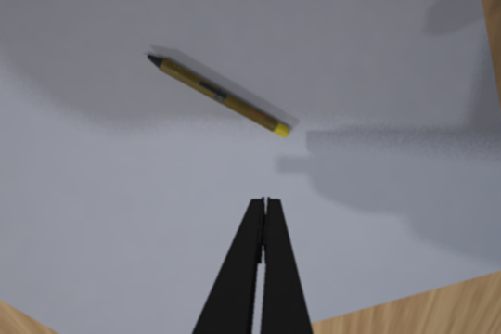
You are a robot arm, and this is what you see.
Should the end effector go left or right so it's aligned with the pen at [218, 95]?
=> left
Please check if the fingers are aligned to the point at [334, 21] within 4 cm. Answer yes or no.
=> no
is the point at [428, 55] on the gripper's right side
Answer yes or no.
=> yes
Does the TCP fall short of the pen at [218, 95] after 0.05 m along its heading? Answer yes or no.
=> yes
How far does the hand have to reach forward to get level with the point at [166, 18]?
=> about 7 cm
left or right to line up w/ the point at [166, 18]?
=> left
